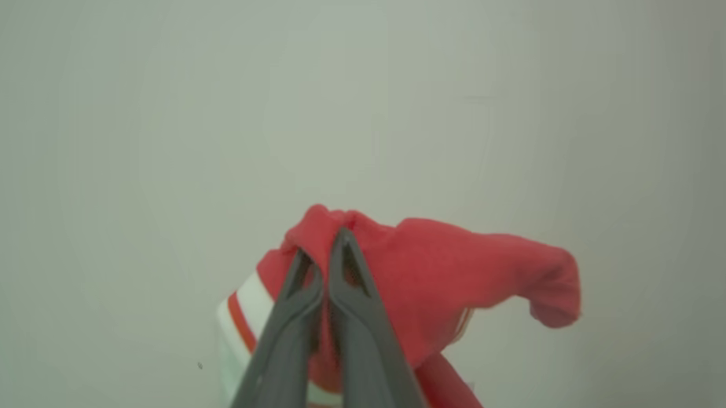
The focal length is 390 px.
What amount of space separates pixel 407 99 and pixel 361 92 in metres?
0.07

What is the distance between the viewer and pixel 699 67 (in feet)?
2.52

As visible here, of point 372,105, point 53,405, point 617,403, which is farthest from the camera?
point 617,403

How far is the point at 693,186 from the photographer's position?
0.77 metres

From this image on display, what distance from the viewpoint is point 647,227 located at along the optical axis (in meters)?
0.72

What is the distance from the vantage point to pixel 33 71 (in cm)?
33.2

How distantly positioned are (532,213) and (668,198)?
1.077 ft

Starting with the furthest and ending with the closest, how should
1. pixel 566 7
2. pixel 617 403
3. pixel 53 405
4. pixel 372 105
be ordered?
pixel 617 403, pixel 566 7, pixel 372 105, pixel 53 405

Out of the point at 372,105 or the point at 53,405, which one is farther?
the point at 372,105

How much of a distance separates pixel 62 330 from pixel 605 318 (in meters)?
0.81

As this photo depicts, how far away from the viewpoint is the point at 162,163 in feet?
1.25

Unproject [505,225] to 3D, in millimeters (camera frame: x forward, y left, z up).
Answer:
(578, -208, -33)

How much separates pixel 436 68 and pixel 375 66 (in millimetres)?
91

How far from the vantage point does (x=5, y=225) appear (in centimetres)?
31.9

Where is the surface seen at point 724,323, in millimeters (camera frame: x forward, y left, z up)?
(848, -781, -259)

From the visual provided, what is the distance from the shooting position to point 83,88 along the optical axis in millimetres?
352

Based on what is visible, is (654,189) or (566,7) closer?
(566,7)

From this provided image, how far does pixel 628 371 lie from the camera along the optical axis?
71.0 cm

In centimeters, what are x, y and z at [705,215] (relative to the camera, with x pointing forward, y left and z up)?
(78.8, -67.2, -2.3)

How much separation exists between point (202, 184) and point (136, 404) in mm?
243

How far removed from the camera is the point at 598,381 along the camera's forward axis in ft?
2.20

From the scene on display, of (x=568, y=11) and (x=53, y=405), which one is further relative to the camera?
(x=568, y=11)

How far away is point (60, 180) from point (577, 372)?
79.1 centimetres
